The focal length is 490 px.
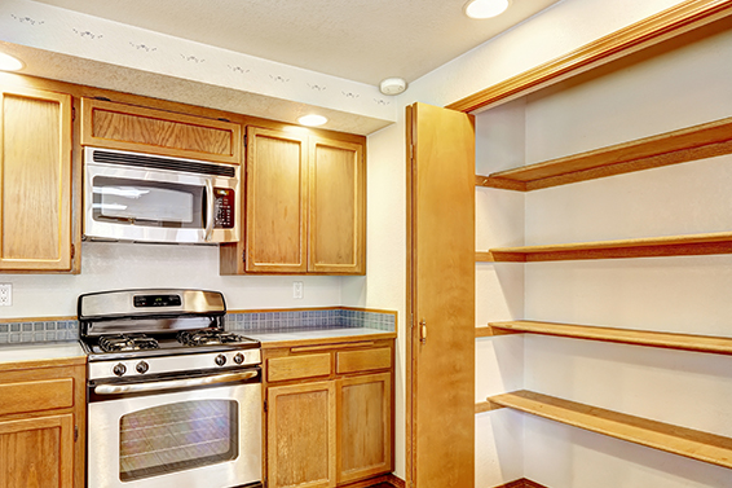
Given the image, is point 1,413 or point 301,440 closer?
point 1,413

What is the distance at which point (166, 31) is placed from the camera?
2.35 metres

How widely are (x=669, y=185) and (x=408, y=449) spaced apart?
177 cm

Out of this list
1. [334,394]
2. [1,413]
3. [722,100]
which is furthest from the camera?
[334,394]

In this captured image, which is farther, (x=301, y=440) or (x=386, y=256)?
(x=386, y=256)

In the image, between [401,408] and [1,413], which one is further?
[401,408]

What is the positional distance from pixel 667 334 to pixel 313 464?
191 centimetres

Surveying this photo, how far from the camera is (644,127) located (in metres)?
2.58

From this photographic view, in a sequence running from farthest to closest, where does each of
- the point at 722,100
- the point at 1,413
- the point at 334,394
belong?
the point at 334,394 > the point at 722,100 > the point at 1,413

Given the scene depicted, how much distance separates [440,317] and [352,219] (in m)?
1.08

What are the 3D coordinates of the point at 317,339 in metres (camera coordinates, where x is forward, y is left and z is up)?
(2.75, 0.28, -0.55)

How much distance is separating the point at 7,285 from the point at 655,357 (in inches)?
129

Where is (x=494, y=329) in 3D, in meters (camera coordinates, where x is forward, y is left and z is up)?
(2.92, -0.75, -0.51)

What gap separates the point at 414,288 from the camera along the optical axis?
2.41 metres

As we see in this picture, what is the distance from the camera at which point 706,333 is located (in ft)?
7.54

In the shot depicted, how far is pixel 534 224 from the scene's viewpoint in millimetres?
3109

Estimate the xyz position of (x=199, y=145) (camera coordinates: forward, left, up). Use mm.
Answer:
(2699, 935, 544)

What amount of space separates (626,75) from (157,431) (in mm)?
2918

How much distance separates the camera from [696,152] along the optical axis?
93.7 inches

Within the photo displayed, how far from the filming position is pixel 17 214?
7.16 feet

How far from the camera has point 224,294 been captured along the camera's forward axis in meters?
3.03

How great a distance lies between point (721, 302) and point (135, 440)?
270 centimetres

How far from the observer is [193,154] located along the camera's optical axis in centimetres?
267
